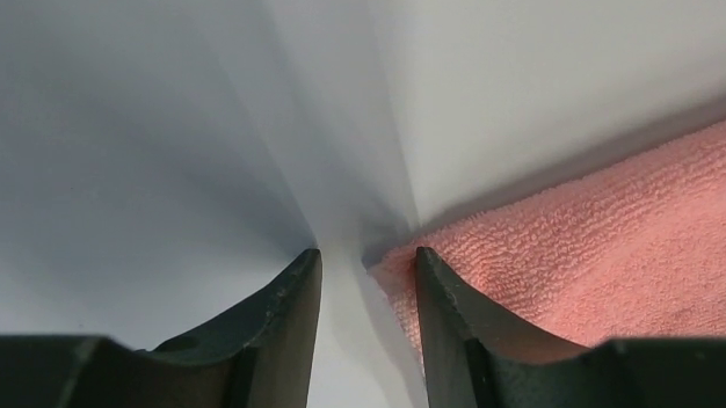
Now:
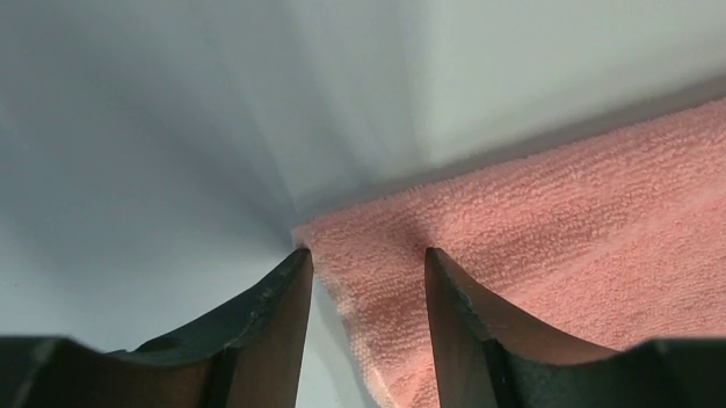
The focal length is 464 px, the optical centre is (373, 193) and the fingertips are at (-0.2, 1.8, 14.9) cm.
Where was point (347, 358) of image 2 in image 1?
[399, 370]
